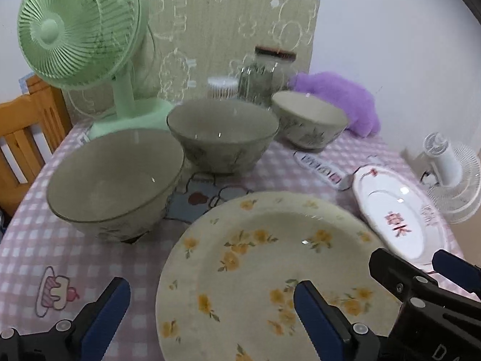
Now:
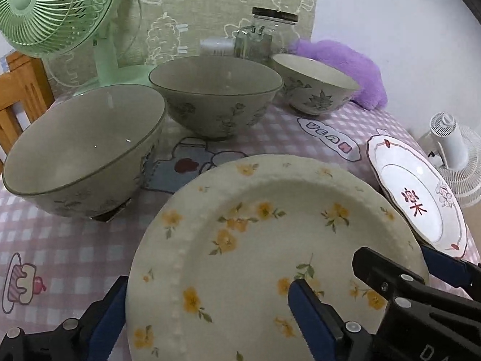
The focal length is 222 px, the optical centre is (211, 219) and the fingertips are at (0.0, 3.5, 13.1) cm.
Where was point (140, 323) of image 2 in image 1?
[167, 318]
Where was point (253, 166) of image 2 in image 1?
[253, 201]
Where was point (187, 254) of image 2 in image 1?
[201, 270]
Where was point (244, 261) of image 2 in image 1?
[244, 275]
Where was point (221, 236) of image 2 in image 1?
[227, 257]
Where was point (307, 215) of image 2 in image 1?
[295, 240]
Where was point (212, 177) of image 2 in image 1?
[220, 211]
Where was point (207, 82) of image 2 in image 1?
[216, 128]
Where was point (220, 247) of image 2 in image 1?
[225, 265]
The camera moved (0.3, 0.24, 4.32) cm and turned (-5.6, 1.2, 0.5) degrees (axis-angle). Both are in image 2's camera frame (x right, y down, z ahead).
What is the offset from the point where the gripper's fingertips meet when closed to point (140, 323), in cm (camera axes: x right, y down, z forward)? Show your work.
In image 1: (167, 318)
Lens distortion: large, but it has little effect on this depth
With the camera's turn undone = (167, 318) rotated by (5.6, -1.2, -0.5) degrees = (165, 294)
Parallax in y = 294 - 323 = -29 px
Pixels from centre = 294 - 219 = 75 px
Depth = (focal length * move down - pixels from centre * move ahead) / parallax = (222 * 0.24 - 75 * 4.32) / (-29) = (53.28 - 324) / (-29) = -270.72 / (-29) = 9.3 cm
Right of the camera ~ -3.4 cm
Down from the camera ~ 4.9 cm
Offset = (right, down, depth) - fingertips = (-3.4, 4.9, 9.3) - (0.0, 3.5, 13.1) = (-3.4, 1.4, -3.8) cm
Between the fingers? maybe
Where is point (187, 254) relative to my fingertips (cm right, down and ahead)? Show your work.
In image 1: (201, 270)
Lens distortion: small
With the camera's turn undone = (201, 270) rotated by (5.6, -1.2, -0.5) degrees = (197, 248)
Parallax in x = 197 - 187 = 10 px
Pixels from centre = 197 - 211 = -14 px
Depth = (focal length * move right - pixels from centre * move ahead) / parallax = (222 * 0.3 - (-14) * 4.32) / 10 = (66.6 - (-60.48)) / 10 = 127.08 / 10 = 12.7 cm
Right of the camera = (x - centre x) * depth / focal length = (187 - 211) * 12.7 / 222 = -1.4 cm
Down from the camera = (y - centre y) * depth / focal length = (254 - 219) * 12.7 / 222 = 2.0 cm
Offset = (right, down, depth) - fingertips = (-1.4, 2.0, 12.7) - (0.0, 3.5, 13.1) = (-1.4, -1.5, -0.4) cm
Between the fingers? maybe
